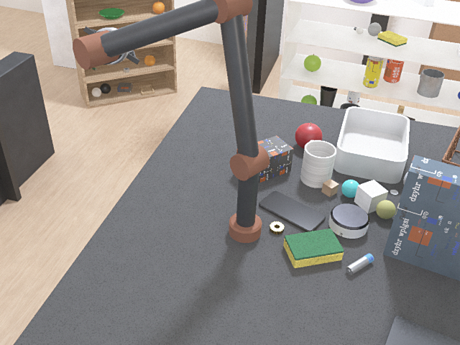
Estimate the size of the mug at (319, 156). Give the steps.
Physical span ≈ 11.6 cm
Endpoints: (314, 186), (322, 140)
Span in pixels = sqrt((322 - 314)^2 + (186 - 140)^2) = 47 px
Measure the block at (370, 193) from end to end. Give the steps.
Physical span ≈ 6.8 cm
Endpoints: (359, 205), (379, 185)
Span in pixels = sqrt((379 - 359)^2 + (205 - 185)^2) = 28 px
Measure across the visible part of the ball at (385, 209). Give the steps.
Physical span ≈ 4.0 cm
Endpoints: (385, 200), (385, 218)
Span in pixels = 218 - 200 = 18 px
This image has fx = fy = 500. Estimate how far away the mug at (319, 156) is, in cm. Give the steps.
Distance from the camera = focal length * physical span / span in pixels = 500 * 11.6 / 47 = 123.4 cm
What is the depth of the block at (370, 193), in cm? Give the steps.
Distance from the camera = focal length * physical span / span in pixels = 500 * 6.8 / 28 = 121.4 cm
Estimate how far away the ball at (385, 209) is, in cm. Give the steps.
Distance from the camera = focal length * physical span / span in pixels = 500 * 4.0 / 18 = 111.1 cm
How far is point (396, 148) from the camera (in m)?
1.370
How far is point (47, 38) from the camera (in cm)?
378.4
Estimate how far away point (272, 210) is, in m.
1.134
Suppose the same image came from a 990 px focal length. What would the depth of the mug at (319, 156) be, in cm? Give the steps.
Distance from the camera = focal length * physical span / span in pixels = 990 * 11.6 / 47 = 244.3 cm
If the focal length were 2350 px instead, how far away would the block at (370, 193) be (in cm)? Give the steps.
Distance from the camera = focal length * physical span / span in pixels = 2350 * 6.8 / 28 = 570.7 cm
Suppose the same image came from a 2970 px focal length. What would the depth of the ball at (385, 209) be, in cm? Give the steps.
Distance from the camera = focal length * physical span / span in pixels = 2970 * 4.0 / 18 = 660.0 cm
